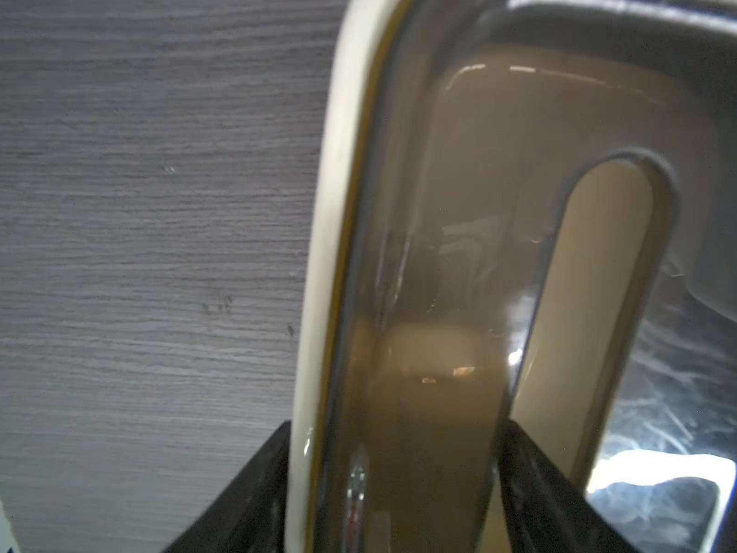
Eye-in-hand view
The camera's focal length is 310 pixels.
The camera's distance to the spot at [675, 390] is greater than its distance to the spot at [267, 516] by 0.043 meters.
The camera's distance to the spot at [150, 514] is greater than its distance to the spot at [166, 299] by 0.037 meters.
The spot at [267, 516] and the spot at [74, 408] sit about 0.160 meters from each other.
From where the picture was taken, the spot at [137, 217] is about 0.142 meters away.
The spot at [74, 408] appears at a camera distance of 0.176 meters.
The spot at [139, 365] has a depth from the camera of 0.162 meters.
